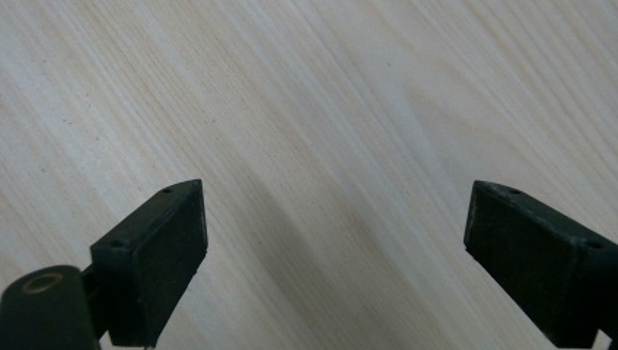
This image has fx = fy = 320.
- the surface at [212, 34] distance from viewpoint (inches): 5.4
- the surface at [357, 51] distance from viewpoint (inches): 5.6
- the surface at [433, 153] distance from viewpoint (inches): 5.6
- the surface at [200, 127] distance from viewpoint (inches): 5.2
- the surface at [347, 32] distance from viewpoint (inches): 5.6
